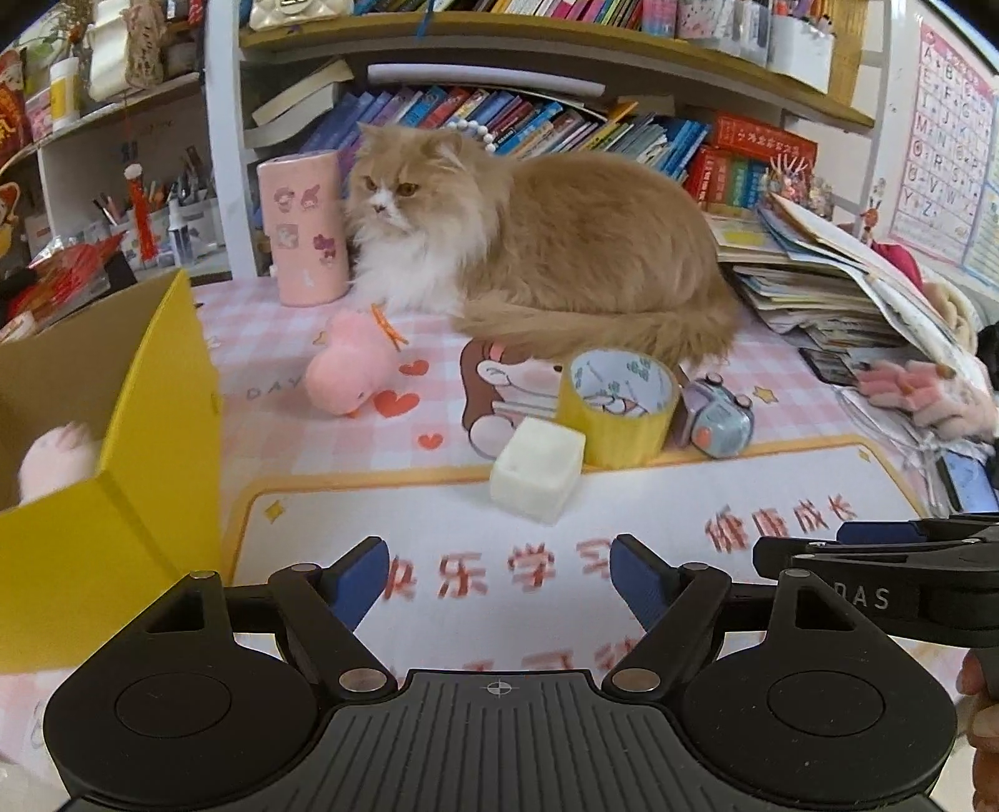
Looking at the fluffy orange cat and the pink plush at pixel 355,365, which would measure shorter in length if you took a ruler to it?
the pink plush
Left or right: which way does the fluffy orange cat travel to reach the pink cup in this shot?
left
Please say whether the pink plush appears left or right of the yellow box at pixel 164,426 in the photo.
right
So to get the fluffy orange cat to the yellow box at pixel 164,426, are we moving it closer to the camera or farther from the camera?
closer
